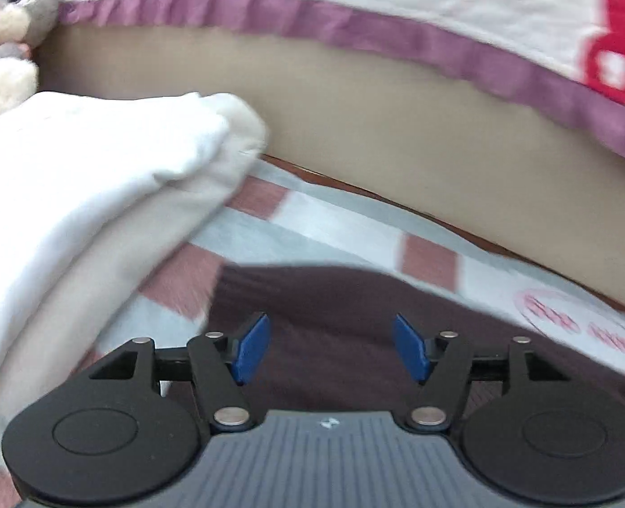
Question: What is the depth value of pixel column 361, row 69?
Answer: Looks like 30.5 centimetres.

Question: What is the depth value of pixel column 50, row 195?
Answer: Looks like 18.3 centimetres.

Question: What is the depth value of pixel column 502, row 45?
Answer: Looks like 21.5 centimetres.

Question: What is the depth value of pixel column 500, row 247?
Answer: Looks like 35.9 centimetres.

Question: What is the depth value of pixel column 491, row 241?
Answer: Looks like 36.6 centimetres.

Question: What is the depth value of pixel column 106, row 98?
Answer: Looks like 48.1 centimetres.

